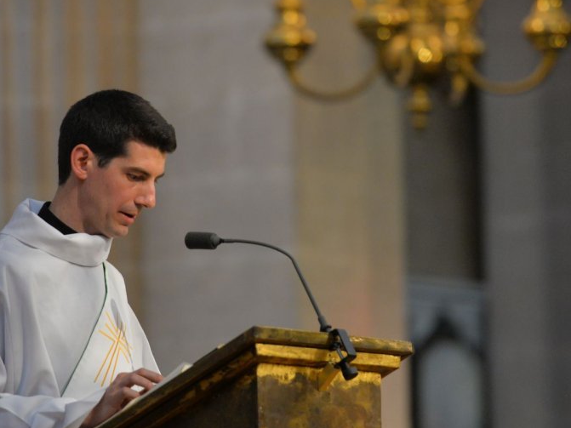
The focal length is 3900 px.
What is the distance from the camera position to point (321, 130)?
66.4ft

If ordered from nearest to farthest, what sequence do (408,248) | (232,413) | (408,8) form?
(232,413)
(408,8)
(408,248)

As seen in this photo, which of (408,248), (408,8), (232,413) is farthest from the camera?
(408,248)

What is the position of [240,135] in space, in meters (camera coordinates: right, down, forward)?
(-0.23, -0.40, 20.05)

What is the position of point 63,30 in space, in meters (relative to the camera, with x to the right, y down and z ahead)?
(-1.12, -0.93, 19.75)

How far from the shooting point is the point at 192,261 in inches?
789

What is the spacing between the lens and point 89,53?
19.9 meters

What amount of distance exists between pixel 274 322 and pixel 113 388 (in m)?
12.4

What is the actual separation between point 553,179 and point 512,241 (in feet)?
1.71

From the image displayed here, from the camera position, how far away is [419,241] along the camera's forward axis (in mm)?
27765

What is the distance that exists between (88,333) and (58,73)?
470 inches

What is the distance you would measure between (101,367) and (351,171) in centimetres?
1292

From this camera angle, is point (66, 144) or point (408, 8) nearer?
point (66, 144)

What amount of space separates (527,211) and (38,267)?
17174 mm

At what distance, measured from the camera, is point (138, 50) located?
2056cm

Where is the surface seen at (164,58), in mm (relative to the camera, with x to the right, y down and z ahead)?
(-633, -816, 20449)

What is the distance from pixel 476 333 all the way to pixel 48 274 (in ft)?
64.8

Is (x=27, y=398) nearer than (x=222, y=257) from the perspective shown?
Yes

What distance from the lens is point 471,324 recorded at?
2735 cm

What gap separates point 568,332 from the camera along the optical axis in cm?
2408

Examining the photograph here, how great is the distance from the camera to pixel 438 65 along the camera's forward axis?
60.0 feet

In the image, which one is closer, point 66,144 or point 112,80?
point 66,144

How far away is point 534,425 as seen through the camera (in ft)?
79.5
